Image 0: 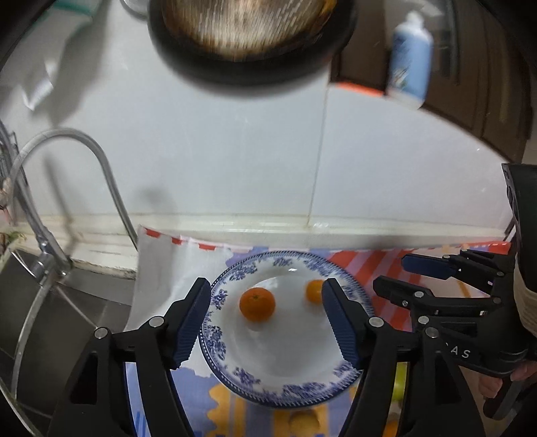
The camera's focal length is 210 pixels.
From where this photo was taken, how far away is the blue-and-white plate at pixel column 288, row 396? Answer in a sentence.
From the lens, the blue-and-white plate at pixel column 288, row 396 is about 15.4 cm away.
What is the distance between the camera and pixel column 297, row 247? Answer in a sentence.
Pixel column 297, row 247 sits 31.8 cm from the camera.
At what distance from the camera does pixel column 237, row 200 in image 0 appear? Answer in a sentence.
The distance between the lens and pixel column 237, row 200 in image 0 is 28.6 cm.
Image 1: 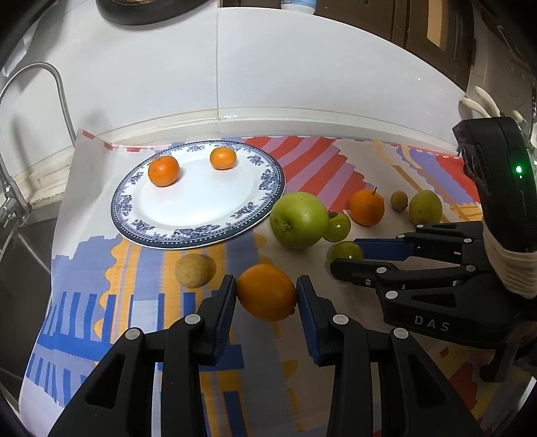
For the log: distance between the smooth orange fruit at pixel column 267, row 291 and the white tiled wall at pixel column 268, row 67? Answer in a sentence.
The 3D distance between the smooth orange fruit at pixel column 267, row 291 and the white tiled wall at pixel column 268, row 67 comes to 32.5 cm.
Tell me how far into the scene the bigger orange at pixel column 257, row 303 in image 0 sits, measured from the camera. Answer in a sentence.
The bigger orange at pixel column 257, row 303 in image 0 sits 21.8 cm from the camera.
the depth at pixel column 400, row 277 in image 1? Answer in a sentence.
In camera coordinates, pixel column 400, row 277 in image 1 has a depth of 9.9 cm.
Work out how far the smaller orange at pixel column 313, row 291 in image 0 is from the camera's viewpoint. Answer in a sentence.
From the lens, the smaller orange at pixel column 313, row 291 in image 0 is about 24.3 cm away.
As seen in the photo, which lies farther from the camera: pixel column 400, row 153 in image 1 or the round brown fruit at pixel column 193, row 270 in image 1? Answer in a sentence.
In terms of distance to the camera, between pixel column 400, row 153 in image 1 and the round brown fruit at pixel column 193, row 270 in image 1 the larger belongs to pixel column 400, row 153 in image 1.
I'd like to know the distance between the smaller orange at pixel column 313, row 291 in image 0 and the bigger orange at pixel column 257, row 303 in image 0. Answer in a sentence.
The straight-line distance between the smaller orange at pixel column 313, row 291 in image 0 and the bigger orange at pixel column 257, row 303 in image 0 is 7.3 cm.
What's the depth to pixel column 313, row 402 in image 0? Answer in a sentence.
As far as I can tell, pixel column 313, row 402 in image 0 is 14.7 cm from the camera.
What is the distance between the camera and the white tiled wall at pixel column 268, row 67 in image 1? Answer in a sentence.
The range from the camera to the white tiled wall at pixel column 268, row 67 in image 1 is 25.5 cm.
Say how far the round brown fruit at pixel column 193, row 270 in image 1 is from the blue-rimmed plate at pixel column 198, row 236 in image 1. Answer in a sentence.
As the crow flies, the round brown fruit at pixel column 193, row 270 in image 1 to the blue-rimmed plate at pixel column 198, row 236 in image 1 is 4.0 cm.
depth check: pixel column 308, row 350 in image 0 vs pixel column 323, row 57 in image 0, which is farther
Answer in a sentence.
Comparing pixel column 323, row 57 in image 0 and pixel column 308, row 350 in image 0, the more distant object is pixel column 308, row 350 in image 0.
